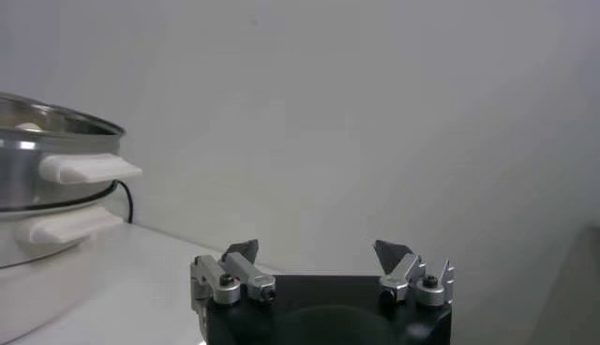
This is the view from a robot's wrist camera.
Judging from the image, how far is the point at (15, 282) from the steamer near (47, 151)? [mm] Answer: 131
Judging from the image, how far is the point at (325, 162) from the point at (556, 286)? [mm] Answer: 472
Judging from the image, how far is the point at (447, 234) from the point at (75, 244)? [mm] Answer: 572
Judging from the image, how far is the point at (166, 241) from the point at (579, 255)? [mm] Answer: 772
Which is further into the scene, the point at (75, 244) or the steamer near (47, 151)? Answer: point at (75, 244)
